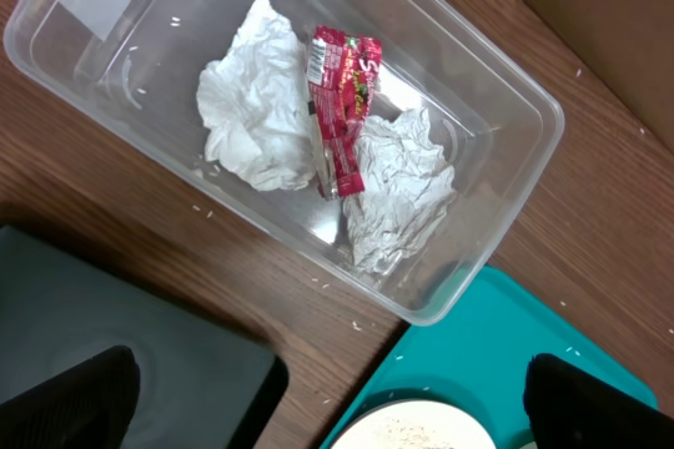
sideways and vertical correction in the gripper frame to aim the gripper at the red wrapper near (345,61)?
0.9 centimeters to the right; 4.8 centimeters up
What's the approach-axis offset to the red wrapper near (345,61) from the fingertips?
28.0 centimeters
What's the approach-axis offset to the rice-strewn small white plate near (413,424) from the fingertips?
19.5 centimeters
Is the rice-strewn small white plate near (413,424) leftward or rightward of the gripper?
right
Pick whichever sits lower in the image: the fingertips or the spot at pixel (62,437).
the spot at pixel (62,437)
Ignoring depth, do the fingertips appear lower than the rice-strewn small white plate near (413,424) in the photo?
no
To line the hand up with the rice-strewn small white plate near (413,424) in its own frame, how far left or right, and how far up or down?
7.8 centimeters to the right; 27.2 centimeters down
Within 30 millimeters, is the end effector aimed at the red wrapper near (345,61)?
no
